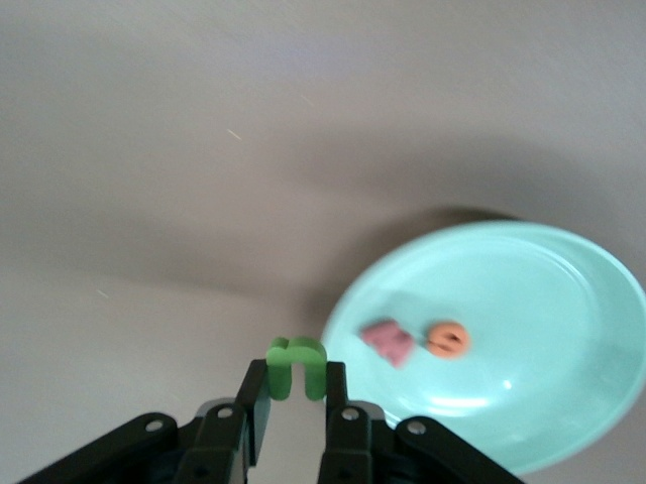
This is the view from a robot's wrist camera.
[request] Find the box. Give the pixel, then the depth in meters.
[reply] Not in frame.
[request] does the green plate located at (565, 303) exceed 0.58 meters in distance from the camera
[reply] No.
[request] Distance of the surface at (507, 185) from the lens?
[reply] Approx. 0.220 meters.
